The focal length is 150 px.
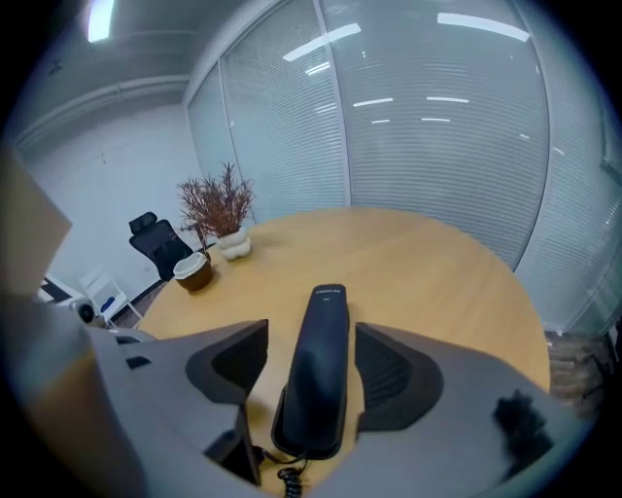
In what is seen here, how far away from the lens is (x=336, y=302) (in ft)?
0.469

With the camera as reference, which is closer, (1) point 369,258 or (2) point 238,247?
(1) point 369,258

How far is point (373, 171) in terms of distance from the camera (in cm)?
66.4

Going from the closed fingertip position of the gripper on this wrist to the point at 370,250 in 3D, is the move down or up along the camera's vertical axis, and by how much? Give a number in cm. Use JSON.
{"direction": "up", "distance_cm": 4.6}

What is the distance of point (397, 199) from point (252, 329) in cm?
80.5

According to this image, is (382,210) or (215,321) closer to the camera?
(215,321)

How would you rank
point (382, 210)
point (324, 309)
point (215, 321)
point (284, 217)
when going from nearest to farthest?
1. point (324, 309)
2. point (215, 321)
3. point (382, 210)
4. point (284, 217)

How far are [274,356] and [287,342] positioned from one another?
1.02 inches

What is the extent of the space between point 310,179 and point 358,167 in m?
0.315

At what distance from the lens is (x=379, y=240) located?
38.5 cm

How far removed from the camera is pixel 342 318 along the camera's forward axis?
0.423 feet

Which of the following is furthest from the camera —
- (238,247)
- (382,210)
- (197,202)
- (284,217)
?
(284,217)

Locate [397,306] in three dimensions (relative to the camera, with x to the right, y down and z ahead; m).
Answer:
(0.135, 0.094, 0.205)

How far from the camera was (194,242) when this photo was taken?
1.865 meters

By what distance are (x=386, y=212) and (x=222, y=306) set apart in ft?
2.103

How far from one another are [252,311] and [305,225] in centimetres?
39.8

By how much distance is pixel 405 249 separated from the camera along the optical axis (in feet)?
1.082

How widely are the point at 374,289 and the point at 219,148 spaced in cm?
187.0

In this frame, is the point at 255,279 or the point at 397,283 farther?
the point at 255,279

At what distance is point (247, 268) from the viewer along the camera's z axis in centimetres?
36.3

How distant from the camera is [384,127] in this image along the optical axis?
52.9 centimetres

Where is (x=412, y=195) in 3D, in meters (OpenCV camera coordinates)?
(0.484, -0.250, 0.614)

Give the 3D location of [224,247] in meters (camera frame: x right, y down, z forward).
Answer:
(-0.254, 0.000, 0.384)

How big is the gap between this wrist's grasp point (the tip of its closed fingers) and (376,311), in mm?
153

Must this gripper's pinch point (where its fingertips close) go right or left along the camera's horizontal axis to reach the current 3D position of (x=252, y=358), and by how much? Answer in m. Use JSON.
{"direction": "left", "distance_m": 0.028}

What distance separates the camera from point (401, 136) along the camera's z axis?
1.672 feet

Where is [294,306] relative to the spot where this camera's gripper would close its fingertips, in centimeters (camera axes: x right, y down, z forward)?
(-2.4, 4.8, 13.4)
